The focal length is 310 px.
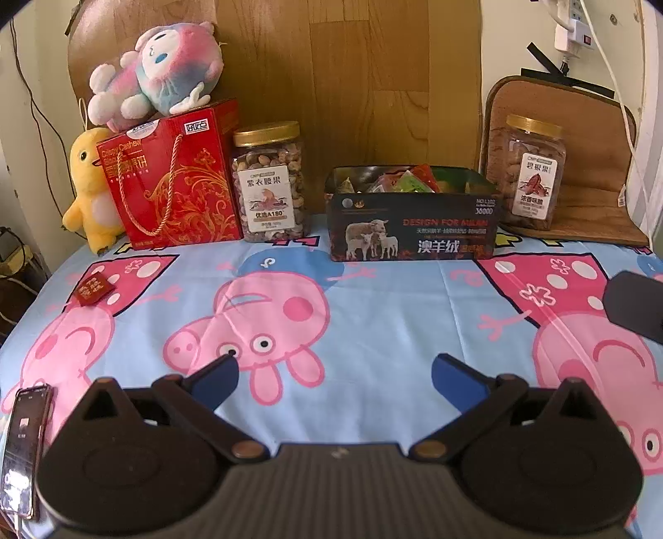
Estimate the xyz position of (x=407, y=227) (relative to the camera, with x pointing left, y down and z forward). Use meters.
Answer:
(-0.074, -0.063, 0.326)

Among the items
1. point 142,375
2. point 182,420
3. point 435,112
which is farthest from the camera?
point 435,112

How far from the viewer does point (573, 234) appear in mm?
363

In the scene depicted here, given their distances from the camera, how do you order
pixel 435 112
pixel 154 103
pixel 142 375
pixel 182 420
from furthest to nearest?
1. pixel 435 112
2. pixel 154 103
3. pixel 142 375
4. pixel 182 420

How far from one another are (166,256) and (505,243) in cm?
47.5

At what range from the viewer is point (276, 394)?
222 mm

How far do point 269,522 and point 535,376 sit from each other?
24.7cm

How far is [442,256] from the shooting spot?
1.132 feet

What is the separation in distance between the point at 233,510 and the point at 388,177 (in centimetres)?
40.2

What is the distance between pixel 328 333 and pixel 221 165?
25.3 cm

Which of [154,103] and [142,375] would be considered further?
[154,103]

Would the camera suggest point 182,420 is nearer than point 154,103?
Yes

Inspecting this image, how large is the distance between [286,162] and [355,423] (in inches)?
11.82

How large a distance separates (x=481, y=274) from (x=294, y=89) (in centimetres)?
37.5

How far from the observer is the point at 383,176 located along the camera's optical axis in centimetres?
39.2

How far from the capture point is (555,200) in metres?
0.362

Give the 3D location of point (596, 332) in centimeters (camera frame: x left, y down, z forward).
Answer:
(-26.3, 4.9, 23.2)

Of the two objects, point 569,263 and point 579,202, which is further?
point 579,202

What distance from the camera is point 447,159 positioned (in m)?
0.462

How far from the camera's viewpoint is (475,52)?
33.8 centimetres

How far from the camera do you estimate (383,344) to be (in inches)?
10.02

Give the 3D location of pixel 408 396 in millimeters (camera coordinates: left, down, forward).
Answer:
(-51, 83, 213)

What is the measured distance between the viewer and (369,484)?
0.049m
